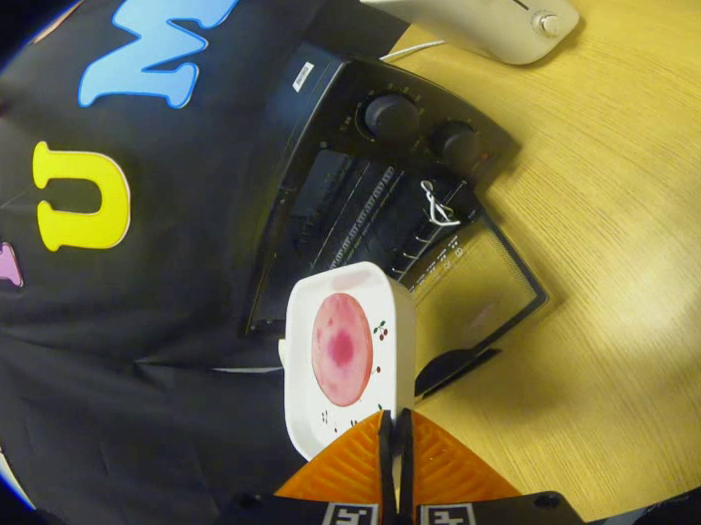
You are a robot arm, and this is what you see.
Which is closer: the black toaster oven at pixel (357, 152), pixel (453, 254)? The black toaster oven at pixel (357, 152).
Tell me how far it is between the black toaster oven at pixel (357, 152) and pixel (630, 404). ~0.282 m.
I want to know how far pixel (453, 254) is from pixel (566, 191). ~0.150 m.
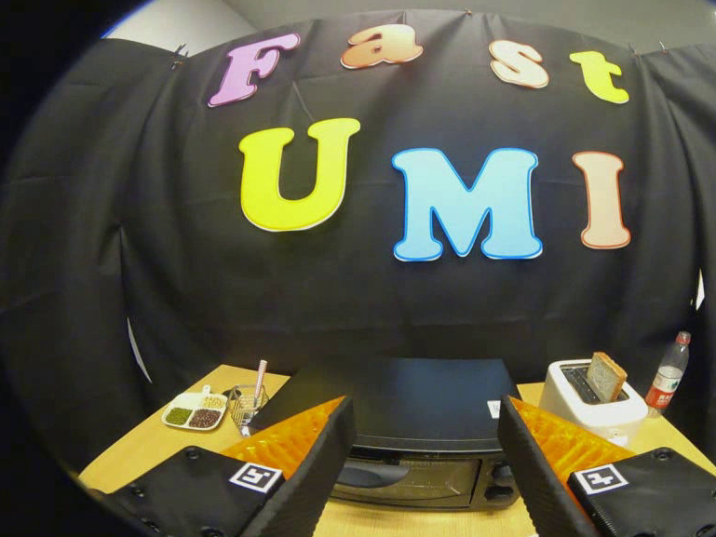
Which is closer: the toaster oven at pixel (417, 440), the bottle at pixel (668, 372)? The toaster oven.
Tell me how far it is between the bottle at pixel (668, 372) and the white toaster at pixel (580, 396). ~0.258 m.
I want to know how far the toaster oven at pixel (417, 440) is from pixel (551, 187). ~0.679 m.
